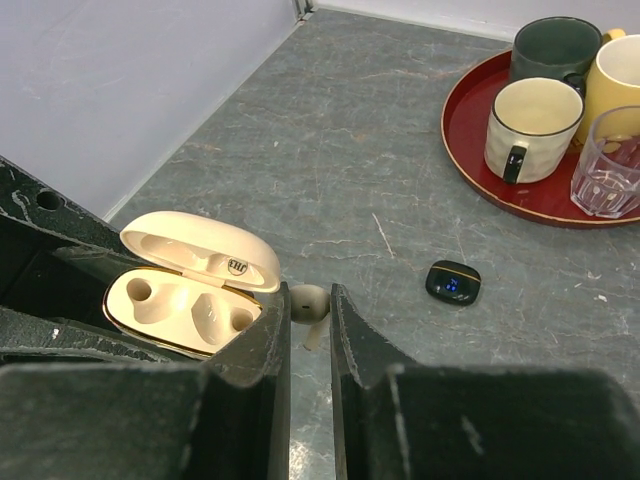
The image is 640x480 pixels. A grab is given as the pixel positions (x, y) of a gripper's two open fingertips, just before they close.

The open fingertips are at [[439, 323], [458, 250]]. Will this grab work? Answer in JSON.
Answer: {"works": true}

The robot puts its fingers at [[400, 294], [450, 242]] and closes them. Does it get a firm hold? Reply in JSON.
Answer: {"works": false, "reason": "slips"}

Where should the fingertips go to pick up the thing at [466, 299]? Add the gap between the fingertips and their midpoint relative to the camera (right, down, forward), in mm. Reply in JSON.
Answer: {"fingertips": [[443, 313], [460, 260]], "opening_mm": 64, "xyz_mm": [143, 49, 416]}

